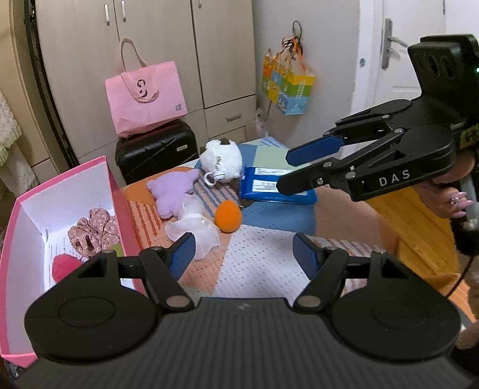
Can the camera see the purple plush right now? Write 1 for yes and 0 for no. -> 1
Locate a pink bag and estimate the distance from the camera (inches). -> (x=147, y=99), 31.8 inches
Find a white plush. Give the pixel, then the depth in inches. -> (x=223, y=160), 15.1 inches
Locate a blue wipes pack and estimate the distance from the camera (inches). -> (x=260, y=191), 14.5 inches
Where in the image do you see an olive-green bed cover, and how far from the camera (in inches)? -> This image doesn't seem to have an olive-green bed cover in it.
